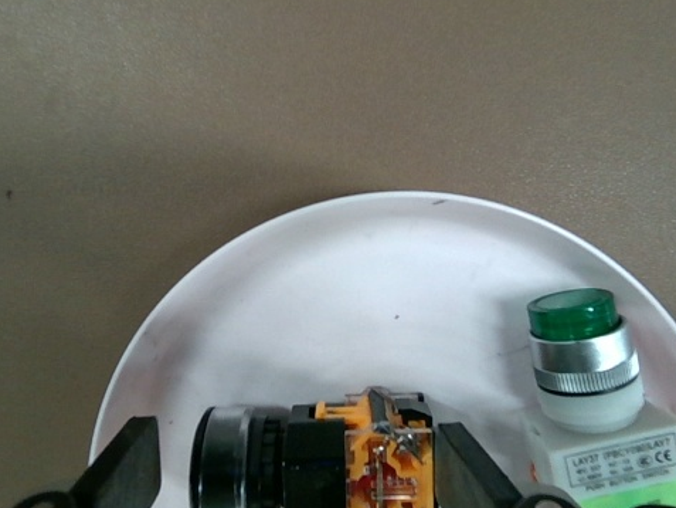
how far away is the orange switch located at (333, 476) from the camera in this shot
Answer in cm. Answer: 14.1 centimetres
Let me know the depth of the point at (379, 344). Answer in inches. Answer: 6.8 inches
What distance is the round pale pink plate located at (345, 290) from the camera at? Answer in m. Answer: 0.171 metres
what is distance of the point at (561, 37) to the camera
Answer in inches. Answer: 6.4 inches
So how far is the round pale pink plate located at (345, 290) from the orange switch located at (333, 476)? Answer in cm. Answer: 5.4 centimetres
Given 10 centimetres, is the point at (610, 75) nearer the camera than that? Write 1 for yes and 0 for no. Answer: 0
